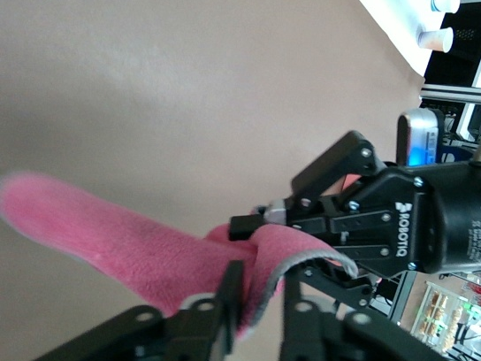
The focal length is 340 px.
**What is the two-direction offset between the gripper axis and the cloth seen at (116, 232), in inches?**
Left: 3.2 inches; up: 0.9 inches.

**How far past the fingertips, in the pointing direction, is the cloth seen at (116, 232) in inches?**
~0.9 inches.

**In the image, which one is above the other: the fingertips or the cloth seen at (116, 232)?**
The cloth seen at (116, 232).

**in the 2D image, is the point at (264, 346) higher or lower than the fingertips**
Lower.

